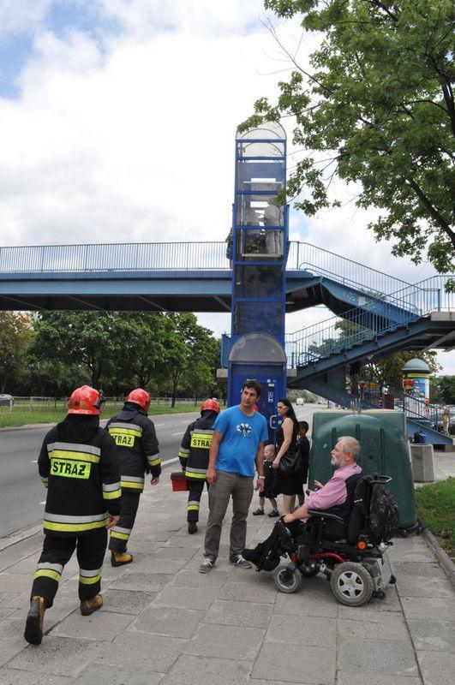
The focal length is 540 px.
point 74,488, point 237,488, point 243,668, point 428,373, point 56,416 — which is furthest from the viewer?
point 56,416

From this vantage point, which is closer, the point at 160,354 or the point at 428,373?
the point at 428,373

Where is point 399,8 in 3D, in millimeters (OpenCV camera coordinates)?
(2160, -4196, 6785)

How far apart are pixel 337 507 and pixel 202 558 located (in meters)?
1.82

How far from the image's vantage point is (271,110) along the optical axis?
975 centimetres

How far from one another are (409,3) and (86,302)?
1937 centimetres

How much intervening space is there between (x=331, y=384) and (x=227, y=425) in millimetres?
15810

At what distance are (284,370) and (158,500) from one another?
6156 millimetres

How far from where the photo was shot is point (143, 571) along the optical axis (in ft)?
16.9

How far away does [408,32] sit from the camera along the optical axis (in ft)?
18.9

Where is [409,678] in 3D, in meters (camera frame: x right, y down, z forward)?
(1.06, 1.97, 3.17)

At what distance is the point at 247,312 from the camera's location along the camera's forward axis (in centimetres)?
1579

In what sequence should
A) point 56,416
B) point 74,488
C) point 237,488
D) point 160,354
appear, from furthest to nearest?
1. point 160,354
2. point 56,416
3. point 237,488
4. point 74,488

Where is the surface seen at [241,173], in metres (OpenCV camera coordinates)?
(0.41, -5.04, 16.11)

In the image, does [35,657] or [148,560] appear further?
[148,560]

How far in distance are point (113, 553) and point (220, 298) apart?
1613cm

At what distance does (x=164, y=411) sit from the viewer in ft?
147

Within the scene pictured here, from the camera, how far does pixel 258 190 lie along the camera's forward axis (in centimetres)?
1595

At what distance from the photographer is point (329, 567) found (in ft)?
15.1

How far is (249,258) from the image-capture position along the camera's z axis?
1577cm

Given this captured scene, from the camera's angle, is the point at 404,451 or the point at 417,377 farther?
the point at 417,377

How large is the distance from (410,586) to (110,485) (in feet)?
9.32

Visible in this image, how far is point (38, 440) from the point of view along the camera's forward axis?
18.0m
